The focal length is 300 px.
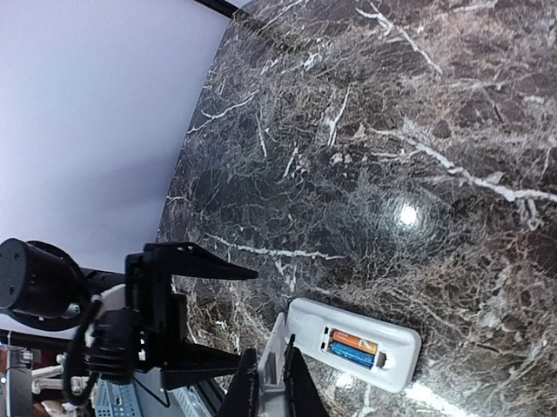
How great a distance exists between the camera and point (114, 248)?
2.204 ft

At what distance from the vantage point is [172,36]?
648mm

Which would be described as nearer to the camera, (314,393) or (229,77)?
(314,393)

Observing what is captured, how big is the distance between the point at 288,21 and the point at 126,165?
484mm

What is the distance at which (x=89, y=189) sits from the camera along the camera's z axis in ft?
2.019

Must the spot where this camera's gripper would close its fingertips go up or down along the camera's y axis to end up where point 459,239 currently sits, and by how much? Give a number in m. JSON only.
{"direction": "up", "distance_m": 0.031}

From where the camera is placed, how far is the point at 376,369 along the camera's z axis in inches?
7.27

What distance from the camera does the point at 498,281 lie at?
150mm

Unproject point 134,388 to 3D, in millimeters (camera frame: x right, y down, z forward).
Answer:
(-368, 487, 649)

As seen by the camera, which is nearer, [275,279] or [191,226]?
[275,279]

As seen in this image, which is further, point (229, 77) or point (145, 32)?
point (145, 32)

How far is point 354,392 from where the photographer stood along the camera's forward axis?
21.2cm

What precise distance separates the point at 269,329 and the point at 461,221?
22.7 centimetres

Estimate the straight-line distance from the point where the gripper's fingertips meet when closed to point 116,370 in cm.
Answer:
9.6

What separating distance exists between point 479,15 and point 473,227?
0.190m

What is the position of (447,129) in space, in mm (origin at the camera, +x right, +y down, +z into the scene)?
(140, -62, 200)

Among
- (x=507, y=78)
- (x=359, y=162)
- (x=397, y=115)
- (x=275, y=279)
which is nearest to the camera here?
(x=507, y=78)

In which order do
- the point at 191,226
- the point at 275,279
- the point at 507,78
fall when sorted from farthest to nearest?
the point at 191,226, the point at 275,279, the point at 507,78

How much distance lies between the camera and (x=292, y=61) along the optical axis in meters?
0.390

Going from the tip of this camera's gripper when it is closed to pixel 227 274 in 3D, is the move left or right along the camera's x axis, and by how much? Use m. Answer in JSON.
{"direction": "left", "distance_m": 0.032}

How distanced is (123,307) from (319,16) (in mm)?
427

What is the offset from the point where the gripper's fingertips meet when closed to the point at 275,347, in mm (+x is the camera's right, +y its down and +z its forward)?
(2, -1, 8)

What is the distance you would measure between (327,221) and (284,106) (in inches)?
7.21

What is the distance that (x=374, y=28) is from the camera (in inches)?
10.92

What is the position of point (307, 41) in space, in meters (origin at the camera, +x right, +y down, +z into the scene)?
(0.053, -0.237, 0.372)

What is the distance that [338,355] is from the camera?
0.215m

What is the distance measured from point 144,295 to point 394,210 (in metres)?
0.208
